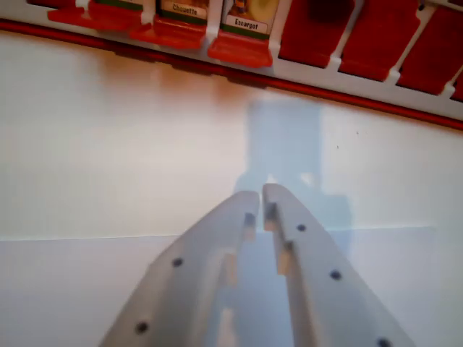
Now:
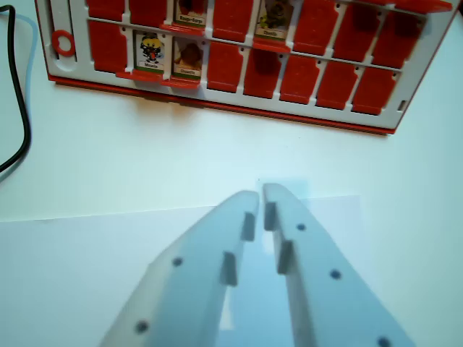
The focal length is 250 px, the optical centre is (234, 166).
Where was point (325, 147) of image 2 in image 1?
[393, 149]
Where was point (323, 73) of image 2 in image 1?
[423, 28]
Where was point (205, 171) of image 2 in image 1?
[208, 180]
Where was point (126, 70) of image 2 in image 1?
[77, 4]
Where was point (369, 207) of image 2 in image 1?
[443, 242]
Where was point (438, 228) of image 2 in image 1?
out of view
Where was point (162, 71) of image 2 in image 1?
[140, 8]
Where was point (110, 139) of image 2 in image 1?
[61, 120]
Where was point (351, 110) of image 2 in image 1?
[452, 96]
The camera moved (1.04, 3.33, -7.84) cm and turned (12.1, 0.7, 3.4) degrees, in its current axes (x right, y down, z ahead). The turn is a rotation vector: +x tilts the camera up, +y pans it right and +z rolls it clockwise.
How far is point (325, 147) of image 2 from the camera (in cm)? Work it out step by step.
Match in image 1: (393, 149)
Lens distortion: small
With the camera's turn undone = (393, 149) rotated by (-12.1, -0.7, -3.4) degrees = (390, 193)
Parallax in x = 390 − 325 = 65 px
Pixels from centre = 390 − 234 = 156 px
Depth = (focal length × move right − pixels from centre × move ahead) ÷ parallax = (250 × 1.04 − 156 × (-7.84)) ÷ 65 = (260 − (-1223.04)) ÷ 65 = 1483.04 ÷ 65 = 22.8 cm
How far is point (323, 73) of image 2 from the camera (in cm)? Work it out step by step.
Match in image 1: (423, 28)
Lens distortion: small
With the camera's turn undone = (423, 28) rotated by (-12.1, -0.7, -3.4) degrees = (396, 82)
Parallax in x = 396 − 323 = 73 px
Pixels from centre = 396 − 234 = 162 px
Depth = (focal length × move right − pixels from centre × move ahead) ÷ parallax = (250 × 1.04 − 162 × (-7.84)) ÷ 73 = (260 − (-1270.08)) ÷ 73 = 1530.08 ÷ 73 = 21.0 cm
